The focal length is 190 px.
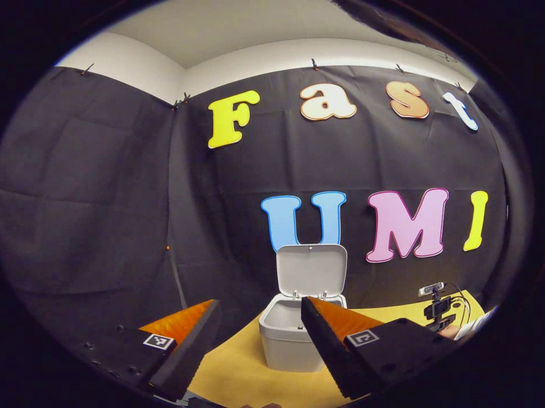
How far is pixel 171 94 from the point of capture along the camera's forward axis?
911 millimetres

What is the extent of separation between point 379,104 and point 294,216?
69.0 cm

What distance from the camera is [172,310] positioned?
63.8cm

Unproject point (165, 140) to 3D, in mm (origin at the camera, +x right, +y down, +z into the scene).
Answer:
(-574, -403, 809)

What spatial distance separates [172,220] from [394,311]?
119.0cm

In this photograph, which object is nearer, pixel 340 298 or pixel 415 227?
pixel 340 298

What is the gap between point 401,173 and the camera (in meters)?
0.557

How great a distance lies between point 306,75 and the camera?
2.239ft

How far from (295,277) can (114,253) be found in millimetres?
674

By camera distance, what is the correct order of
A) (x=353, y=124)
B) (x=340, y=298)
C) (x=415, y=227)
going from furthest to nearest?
(x=353, y=124) > (x=415, y=227) > (x=340, y=298)

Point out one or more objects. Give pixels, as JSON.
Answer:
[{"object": "stand", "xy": [436, 309]}]

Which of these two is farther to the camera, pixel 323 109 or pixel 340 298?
pixel 323 109

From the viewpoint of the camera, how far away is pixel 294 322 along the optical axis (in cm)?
48.9

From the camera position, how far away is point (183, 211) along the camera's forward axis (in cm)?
79.8

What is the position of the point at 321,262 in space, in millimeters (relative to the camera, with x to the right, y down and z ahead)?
(134, 178, 459)

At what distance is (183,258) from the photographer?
0.771m

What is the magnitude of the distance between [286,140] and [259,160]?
15.1 cm

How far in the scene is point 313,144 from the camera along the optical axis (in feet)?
2.239
